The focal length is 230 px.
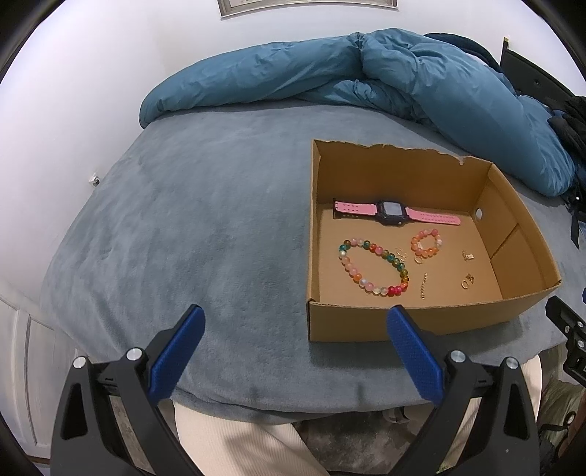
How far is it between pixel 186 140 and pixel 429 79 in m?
0.643

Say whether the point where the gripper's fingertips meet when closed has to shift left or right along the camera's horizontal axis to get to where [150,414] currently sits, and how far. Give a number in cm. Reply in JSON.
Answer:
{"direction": "left", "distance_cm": 3.9}

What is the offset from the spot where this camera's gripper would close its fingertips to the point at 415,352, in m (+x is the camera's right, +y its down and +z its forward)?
(0.051, 0.009, -0.054)

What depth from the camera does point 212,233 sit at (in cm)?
32.6

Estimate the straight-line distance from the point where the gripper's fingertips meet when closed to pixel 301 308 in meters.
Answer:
0.126

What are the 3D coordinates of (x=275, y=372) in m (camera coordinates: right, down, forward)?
(-0.019, 0.130, 0.209)

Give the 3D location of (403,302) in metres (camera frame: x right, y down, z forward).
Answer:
(0.132, 0.067, 0.244)

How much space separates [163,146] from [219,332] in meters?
0.569

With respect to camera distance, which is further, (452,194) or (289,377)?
(452,194)

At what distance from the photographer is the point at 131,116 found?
1133 millimetres

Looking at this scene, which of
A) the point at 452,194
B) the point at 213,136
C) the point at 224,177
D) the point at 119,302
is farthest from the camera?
the point at 213,136

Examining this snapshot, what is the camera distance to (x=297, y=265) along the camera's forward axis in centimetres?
28.6

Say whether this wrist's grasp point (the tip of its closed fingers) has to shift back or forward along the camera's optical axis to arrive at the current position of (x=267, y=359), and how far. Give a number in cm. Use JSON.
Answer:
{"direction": "forward", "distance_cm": 8.7}

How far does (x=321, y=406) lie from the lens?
0.187 m

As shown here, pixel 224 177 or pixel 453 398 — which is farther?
pixel 224 177

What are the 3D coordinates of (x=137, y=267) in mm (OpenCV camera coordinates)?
(-243, 32, 290)

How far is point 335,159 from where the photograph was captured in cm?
28.6

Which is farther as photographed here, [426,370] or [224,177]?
[224,177]

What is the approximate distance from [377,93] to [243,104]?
1.439 feet

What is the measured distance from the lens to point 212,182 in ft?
1.322

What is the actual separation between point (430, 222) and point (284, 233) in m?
0.229

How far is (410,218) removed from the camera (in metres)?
0.310

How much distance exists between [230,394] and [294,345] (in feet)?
0.294

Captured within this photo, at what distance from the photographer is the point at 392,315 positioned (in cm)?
10.5

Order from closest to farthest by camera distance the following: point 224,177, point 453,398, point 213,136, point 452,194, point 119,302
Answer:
point 453,398 → point 119,302 → point 452,194 → point 224,177 → point 213,136

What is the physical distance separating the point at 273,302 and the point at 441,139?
0.594m

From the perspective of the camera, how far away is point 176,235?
0.327 meters
